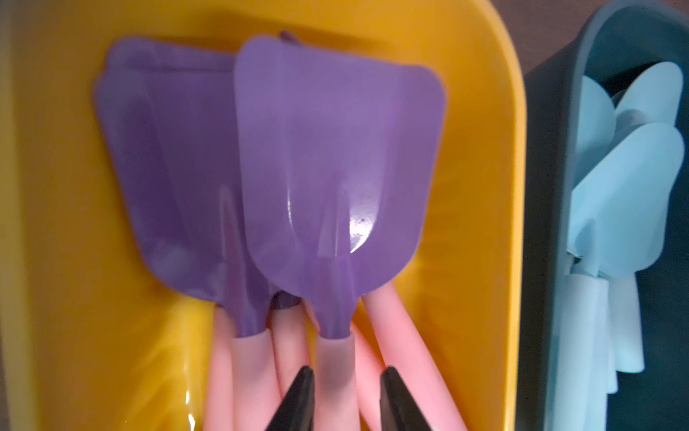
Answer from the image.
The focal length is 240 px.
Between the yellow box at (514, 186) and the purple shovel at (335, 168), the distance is 7 centimeters.
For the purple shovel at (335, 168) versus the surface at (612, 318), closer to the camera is the purple shovel at (335, 168).
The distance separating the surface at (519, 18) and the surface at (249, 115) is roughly 22 centimeters.
